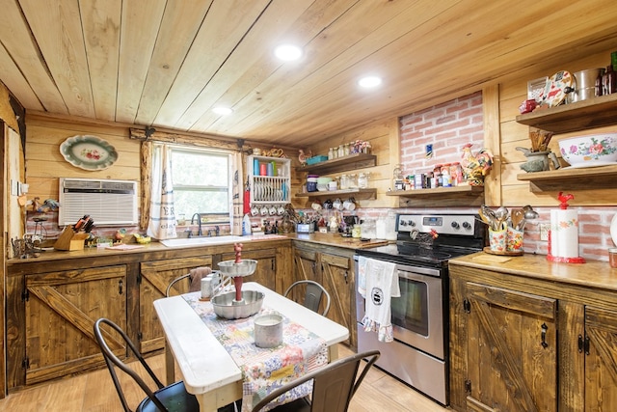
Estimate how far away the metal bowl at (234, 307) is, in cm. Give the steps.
Endpoints: (211, 302), (264, 296)
True size: about 26.6 cm
Size in pixels = sqrt((264 - 211)^2 + (302 - 296)^2) = 53 px
Focal length: about 290 px
Depth = focal length * true size / size in pixels = 290 * 26.6 / 53 = 145.5 cm
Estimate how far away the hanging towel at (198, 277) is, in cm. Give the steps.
Endpoints: (199, 267), (199, 290)
True size: about 18.0 cm
Size in pixels = 290 - 267 = 23 px
Depth = focal length * true size / size in pixels = 290 * 18.0 / 23 = 227.0 cm
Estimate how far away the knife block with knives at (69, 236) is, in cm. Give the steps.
Endpoints: (54, 248), (88, 234)
True size: about 33.3 cm
Size in pixels = sqrt((88 - 54)^2 + (248 - 234)^2) = 37 px
Depth = focal length * true size / size in pixels = 290 * 33.3 / 37 = 261.0 cm
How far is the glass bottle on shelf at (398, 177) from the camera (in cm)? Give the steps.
Endpoints: (398, 164), (398, 190)
True size: about 26.1 cm
Size in pixels = 190 - 164 = 26 px
Depth = focal length * true size / size in pixels = 290 * 26.1 / 26 = 291.1 cm
